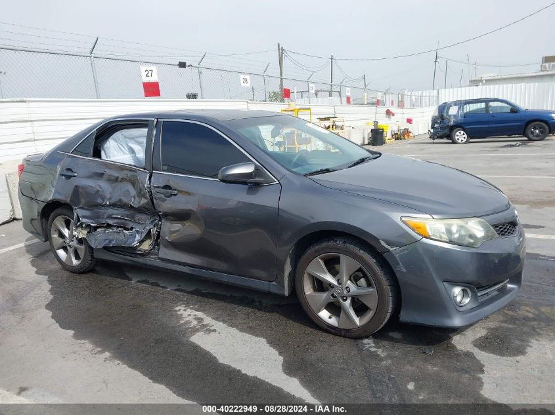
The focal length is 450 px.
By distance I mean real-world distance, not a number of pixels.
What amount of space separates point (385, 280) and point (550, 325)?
1.27 m

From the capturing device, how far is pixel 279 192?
319 cm

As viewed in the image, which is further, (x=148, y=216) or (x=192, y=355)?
(x=148, y=216)

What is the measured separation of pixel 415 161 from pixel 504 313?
147 cm

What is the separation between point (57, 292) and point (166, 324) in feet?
4.83

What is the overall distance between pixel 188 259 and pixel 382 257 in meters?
1.63

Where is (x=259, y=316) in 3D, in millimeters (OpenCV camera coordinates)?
(-144, 861, 3508)

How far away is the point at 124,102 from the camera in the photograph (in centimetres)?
1338

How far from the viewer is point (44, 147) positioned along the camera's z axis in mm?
11570

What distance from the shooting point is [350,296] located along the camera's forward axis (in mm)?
2996

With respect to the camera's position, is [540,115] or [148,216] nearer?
[148,216]

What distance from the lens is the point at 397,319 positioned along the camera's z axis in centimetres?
329

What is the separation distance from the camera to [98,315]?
3719mm

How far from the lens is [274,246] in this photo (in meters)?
3.20

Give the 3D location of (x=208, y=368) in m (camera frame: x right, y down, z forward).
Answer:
(-0.44, 1.03, 2.85)

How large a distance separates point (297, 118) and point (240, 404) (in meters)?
2.83

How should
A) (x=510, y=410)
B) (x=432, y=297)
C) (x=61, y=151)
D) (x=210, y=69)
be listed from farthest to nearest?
(x=210, y=69) > (x=61, y=151) > (x=432, y=297) > (x=510, y=410)

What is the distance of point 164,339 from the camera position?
3248 mm

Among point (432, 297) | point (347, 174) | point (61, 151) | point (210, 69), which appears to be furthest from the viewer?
point (210, 69)

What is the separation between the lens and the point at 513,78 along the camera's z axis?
46.0 meters

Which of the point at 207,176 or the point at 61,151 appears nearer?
the point at 207,176

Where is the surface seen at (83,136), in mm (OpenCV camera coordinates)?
(-1967, -724, 4523)

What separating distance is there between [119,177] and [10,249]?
9.36 ft
